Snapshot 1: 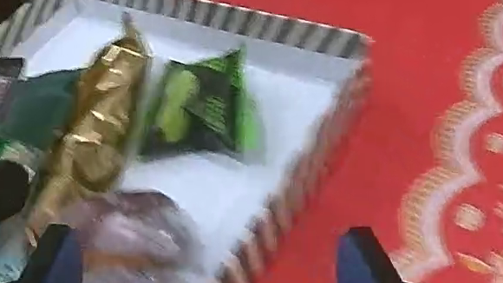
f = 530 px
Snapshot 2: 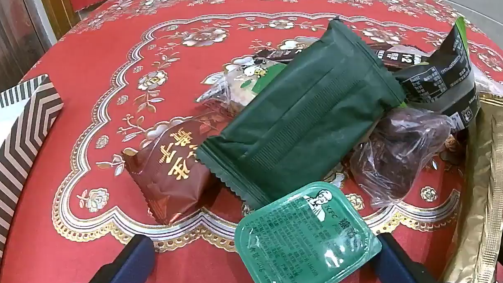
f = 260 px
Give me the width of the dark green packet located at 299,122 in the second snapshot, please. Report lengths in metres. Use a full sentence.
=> The physical width of the dark green packet located at 299,122 in the second snapshot comes out to 0.048 metres.
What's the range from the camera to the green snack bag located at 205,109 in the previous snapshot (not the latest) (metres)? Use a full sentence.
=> The z-distance from the camera to the green snack bag located at 205,109 in the previous snapshot (not the latest) is 0.253 metres.
